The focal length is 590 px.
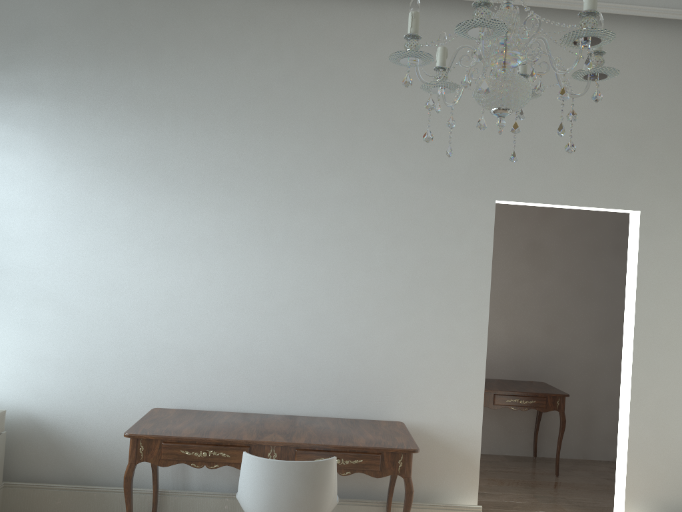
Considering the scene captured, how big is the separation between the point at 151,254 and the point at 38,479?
1.45m

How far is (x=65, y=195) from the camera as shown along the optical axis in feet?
11.4

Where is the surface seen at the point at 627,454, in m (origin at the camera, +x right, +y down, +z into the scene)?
(1.74, 1.20, 3.59)

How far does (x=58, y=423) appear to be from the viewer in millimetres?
3429

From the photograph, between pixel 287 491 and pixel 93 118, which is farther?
pixel 93 118

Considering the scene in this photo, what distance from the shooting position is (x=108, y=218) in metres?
3.47

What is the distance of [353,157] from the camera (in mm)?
3550

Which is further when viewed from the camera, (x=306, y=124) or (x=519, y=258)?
(x=519, y=258)

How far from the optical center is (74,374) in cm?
344

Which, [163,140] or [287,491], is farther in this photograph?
[163,140]

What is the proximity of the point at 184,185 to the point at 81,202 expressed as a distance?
0.61 m

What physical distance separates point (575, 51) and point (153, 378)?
322 centimetres

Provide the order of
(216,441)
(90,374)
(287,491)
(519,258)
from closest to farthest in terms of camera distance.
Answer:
1. (287,491)
2. (216,441)
3. (90,374)
4. (519,258)

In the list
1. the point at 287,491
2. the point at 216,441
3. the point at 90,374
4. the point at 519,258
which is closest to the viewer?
the point at 287,491

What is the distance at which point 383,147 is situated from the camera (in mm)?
3560

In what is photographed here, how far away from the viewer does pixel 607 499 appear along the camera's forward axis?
4267mm

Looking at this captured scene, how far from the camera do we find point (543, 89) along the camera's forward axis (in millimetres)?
1638

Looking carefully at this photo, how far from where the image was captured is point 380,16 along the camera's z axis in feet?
11.7

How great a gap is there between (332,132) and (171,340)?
1557mm

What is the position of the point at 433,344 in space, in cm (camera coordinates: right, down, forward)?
(56, 53, 355)

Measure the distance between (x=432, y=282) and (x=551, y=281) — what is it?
2138mm

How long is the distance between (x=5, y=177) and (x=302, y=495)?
98.9 inches

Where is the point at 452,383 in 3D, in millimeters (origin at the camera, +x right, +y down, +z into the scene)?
(670, 766, 3545)
